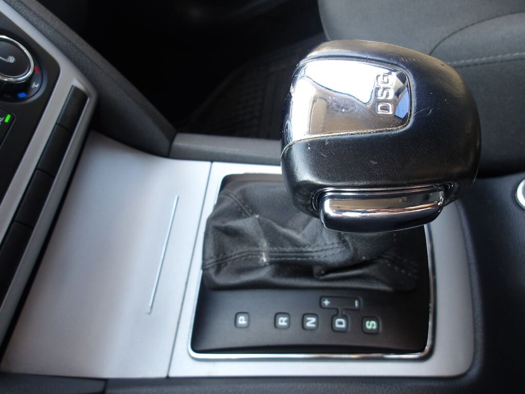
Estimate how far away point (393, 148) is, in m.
0.137
